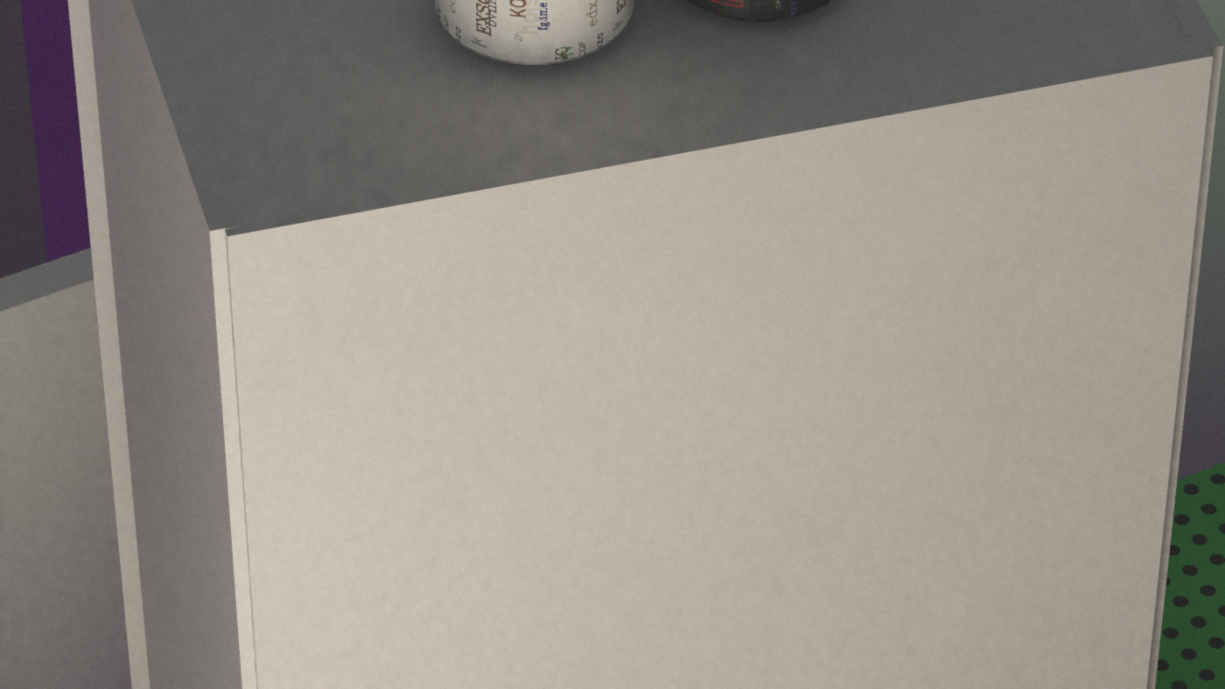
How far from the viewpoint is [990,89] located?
164.2cm

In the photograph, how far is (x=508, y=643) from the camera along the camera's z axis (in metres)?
1.748

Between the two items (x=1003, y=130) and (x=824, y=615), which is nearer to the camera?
(x=1003, y=130)

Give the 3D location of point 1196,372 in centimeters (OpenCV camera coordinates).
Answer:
(30.7, 1.4, 264.4)

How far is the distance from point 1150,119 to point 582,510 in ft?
0.770

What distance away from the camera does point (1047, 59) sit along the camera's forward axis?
5.424ft

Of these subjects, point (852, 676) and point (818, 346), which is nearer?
point (818, 346)

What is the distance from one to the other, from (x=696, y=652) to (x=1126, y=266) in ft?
0.690

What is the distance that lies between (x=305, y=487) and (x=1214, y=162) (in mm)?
974

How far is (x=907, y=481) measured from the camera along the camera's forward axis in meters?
1.749

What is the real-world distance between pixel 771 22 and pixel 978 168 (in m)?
0.084

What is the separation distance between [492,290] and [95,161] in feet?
0.895

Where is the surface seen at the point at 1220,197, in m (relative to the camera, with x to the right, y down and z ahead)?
(0.310, -0.075, 2.564)

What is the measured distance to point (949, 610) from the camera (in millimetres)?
1800

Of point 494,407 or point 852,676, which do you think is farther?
point 852,676

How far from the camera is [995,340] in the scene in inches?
67.51

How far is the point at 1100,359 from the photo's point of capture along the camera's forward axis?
173.5cm

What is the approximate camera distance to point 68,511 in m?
2.296

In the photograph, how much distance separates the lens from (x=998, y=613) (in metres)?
1.808

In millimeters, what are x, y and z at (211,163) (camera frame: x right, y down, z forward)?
(-129, -58, 1614)

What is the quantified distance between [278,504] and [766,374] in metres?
0.170
